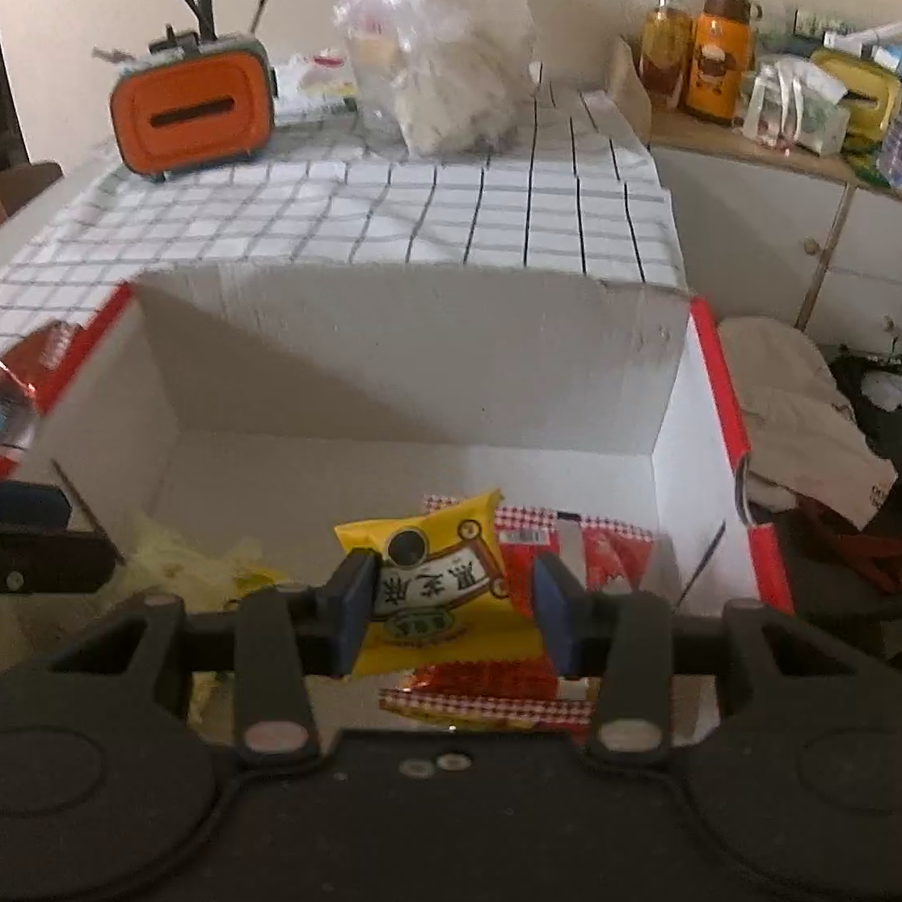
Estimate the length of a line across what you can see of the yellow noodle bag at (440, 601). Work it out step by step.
Real span ≈ 3.6 cm
Opposite edges: (428, 514), (448, 660)
Span in pixels = √((448 − 428)² + (660 − 514)²) = 147 px
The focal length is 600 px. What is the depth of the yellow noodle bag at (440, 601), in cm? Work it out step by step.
Depth = focal length × real span / span in pixels = 600 × 3.6 / 147 = 14.7 cm
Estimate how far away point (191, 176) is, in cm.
61.8
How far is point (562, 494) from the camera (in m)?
0.30
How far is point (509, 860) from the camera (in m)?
0.04
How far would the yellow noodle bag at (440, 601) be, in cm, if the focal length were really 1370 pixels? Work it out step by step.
Depth = focal length × real span / span in pixels = 1370 × 3.6 / 147 = 33.6 cm
